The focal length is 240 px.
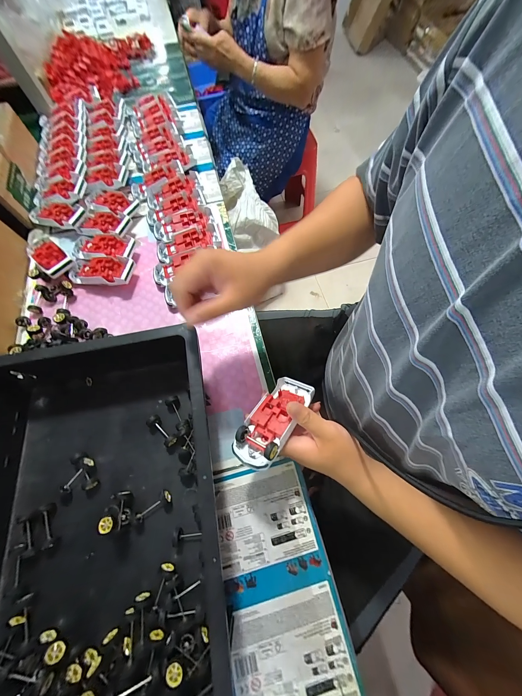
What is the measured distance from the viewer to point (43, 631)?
0.281 meters

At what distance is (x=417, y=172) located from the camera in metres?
0.220

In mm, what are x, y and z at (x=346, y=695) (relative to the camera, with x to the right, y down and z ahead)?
(95, 385, 266)

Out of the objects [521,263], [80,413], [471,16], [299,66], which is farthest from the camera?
[299,66]

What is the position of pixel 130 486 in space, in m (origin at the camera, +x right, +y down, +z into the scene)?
(-0.185, 0.196, 0.342)

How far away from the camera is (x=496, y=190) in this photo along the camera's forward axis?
159mm

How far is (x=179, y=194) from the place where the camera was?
0.518 metres

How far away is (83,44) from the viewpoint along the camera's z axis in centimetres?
66.5

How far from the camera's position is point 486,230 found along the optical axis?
165 millimetres

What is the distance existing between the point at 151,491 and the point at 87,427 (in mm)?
143

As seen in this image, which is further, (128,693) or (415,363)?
(128,693)

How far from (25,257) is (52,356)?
0.321 m

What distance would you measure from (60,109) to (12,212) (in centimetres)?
38.7

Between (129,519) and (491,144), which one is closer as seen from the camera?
(491,144)

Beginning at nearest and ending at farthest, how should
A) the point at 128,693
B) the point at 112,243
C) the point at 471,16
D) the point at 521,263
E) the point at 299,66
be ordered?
the point at 521,263
the point at 471,16
the point at 128,693
the point at 112,243
the point at 299,66

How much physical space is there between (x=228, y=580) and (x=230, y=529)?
53mm

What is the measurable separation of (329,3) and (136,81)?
1.890 feet

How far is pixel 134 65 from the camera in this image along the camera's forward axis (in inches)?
29.82

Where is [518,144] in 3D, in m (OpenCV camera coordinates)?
(0.158, -0.125, 0.148)

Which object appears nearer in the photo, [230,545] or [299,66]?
[230,545]

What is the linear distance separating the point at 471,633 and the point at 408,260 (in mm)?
540

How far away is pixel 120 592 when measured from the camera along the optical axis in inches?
11.70

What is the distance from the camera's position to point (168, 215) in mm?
511
